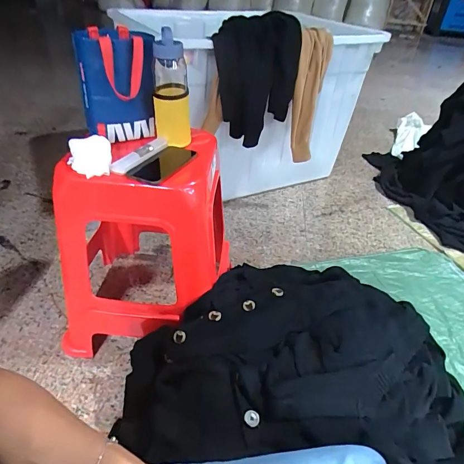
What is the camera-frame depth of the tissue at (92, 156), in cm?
68.0
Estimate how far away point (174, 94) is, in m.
0.71
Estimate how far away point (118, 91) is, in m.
0.68
